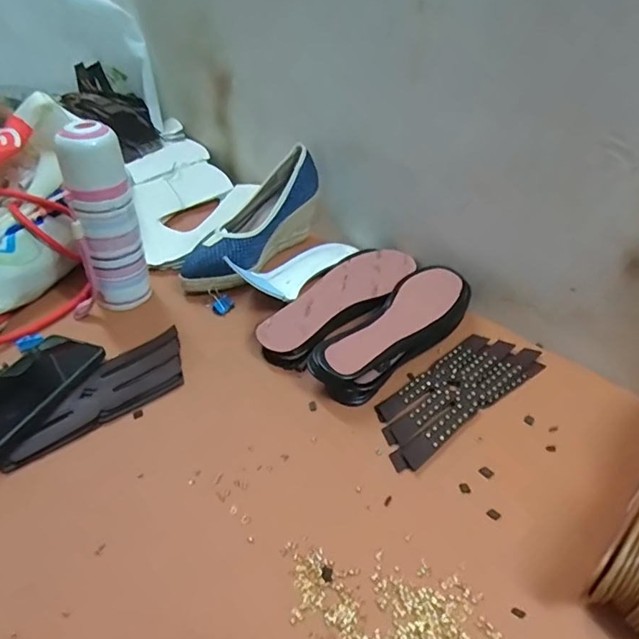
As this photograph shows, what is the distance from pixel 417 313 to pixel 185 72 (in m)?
0.537

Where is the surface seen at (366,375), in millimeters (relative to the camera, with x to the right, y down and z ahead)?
(46, 55, 487)

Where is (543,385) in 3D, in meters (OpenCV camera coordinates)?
(0.239, 0.070, 0.530)

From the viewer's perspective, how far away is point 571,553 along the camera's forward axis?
394mm

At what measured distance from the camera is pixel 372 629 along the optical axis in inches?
13.60

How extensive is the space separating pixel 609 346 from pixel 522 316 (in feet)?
0.314

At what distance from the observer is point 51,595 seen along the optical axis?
1.153 ft

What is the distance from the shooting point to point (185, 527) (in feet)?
1.299

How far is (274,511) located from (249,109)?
2.195ft

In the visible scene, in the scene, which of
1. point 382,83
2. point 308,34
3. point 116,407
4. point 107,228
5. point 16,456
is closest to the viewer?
point 16,456

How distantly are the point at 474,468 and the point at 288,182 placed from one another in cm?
40.7

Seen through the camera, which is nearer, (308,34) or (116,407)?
(116,407)

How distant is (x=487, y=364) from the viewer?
21.37 inches

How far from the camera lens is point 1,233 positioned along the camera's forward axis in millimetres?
554

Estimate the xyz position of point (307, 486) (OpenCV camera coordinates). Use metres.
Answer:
(-0.010, 0.146, 0.427)

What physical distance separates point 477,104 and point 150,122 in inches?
21.09

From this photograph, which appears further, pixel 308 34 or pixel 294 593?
pixel 308 34

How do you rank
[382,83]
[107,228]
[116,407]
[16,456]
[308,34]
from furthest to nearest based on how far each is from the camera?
[382,83] → [308,34] → [107,228] → [116,407] → [16,456]

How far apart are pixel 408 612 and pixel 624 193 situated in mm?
408

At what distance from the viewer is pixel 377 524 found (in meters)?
0.405

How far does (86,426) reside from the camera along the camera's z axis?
1.506 ft

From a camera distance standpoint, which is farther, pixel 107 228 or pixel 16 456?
pixel 107 228

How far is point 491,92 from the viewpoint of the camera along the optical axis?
0.497 m
